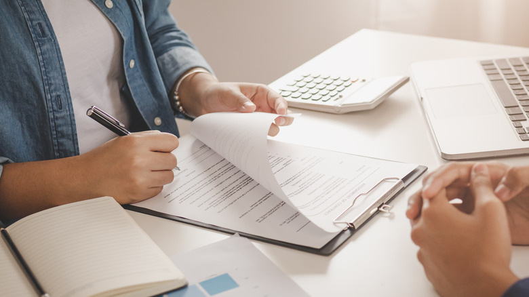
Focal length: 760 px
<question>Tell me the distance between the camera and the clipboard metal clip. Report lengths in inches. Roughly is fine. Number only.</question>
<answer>33</answer>
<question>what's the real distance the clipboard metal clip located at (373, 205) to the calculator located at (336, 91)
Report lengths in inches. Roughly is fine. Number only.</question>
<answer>12</answer>
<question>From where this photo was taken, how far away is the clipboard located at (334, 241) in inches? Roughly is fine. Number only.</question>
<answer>31</answer>
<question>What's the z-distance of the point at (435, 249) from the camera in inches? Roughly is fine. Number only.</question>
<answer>28</answer>
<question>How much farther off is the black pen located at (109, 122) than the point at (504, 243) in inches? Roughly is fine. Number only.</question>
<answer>9</answer>
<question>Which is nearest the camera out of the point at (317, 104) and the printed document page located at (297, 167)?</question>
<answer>printed document page located at (297, 167)</answer>
